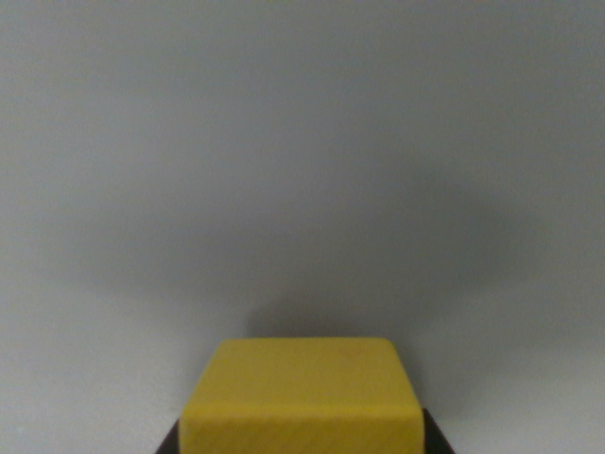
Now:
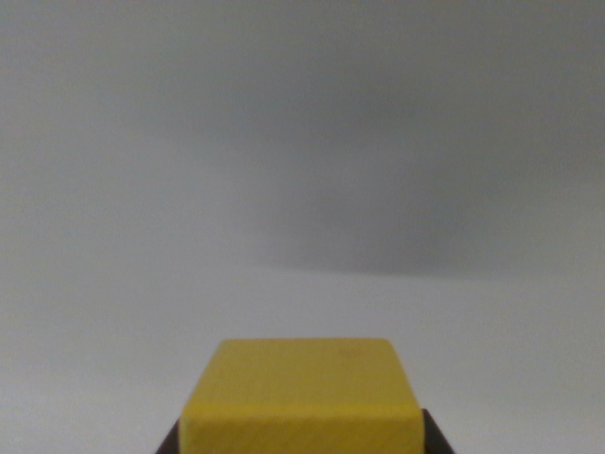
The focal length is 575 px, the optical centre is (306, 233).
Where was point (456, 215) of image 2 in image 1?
[524, 132]
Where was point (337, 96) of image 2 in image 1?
out of view
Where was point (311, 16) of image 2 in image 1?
out of view
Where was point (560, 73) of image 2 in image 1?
out of view
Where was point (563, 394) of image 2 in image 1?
out of view
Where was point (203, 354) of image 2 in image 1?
[133, 351]
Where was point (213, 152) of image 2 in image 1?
[142, 33]
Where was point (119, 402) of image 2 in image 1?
[8, 424]
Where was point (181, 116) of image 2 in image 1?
out of view
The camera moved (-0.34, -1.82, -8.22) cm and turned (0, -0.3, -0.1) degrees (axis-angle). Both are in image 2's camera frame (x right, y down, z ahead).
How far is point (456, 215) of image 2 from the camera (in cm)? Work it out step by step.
Same point in image 1: (524, 132)
Lens distortion: small
Without the rotation = (524, 132) rotated by (0, 0.3, 0.1) degrees = (528, 132)
Parallax in y = 132 - 215 = -83 px
Pixels from centre = 132 - 233 = -101 px
Depth = (focal length × move down - pixels from centre × move ahead) / parallax = (575 × (-1.82) - (-101) × (-8.22)) / (-83) = (-1046.5 - 830.22) / (-83) = -1876.72 / (-83) = 22.6 cm
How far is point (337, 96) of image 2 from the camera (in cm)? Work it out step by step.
Same point in image 1: out of view, so can't triangulate
Depth ≈ 22.4 cm
